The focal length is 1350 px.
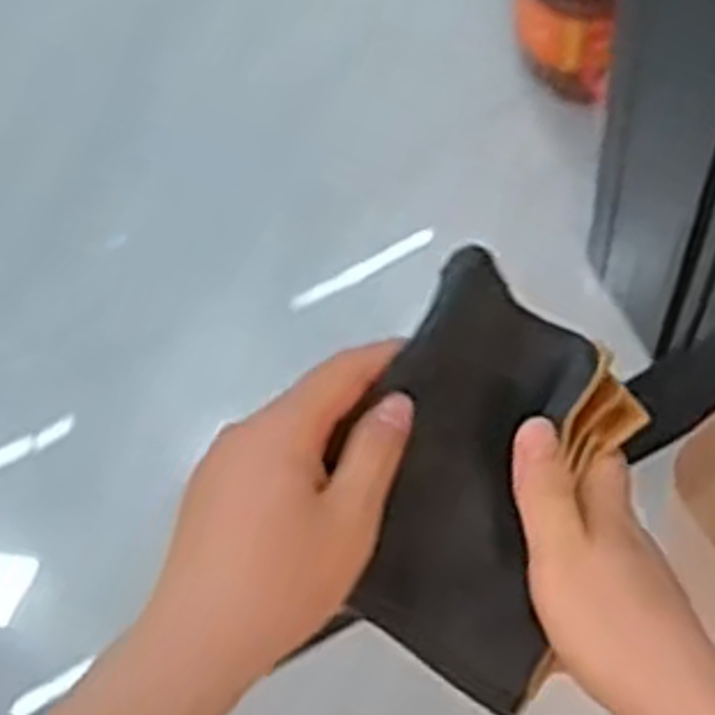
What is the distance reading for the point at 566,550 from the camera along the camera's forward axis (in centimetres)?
46.7

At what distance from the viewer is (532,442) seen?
0.485 meters

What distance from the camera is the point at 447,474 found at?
53.2 cm

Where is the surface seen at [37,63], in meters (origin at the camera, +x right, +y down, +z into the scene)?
(-0.398, -0.372, 1.763)

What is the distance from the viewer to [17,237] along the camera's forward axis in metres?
1.744

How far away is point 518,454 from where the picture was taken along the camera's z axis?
48.2 cm

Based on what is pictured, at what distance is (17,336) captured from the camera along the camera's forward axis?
1.726 m

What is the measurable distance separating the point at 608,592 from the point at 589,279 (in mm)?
1074

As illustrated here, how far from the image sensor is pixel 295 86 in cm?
170.5

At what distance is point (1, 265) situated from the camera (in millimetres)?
1741

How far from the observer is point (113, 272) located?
171.7cm

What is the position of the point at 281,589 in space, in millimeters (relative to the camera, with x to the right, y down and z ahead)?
(-24, 75, 448)

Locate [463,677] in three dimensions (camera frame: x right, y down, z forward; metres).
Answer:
(0.042, 0.125, 0.531)

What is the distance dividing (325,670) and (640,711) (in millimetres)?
1054

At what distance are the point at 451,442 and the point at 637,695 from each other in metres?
0.128
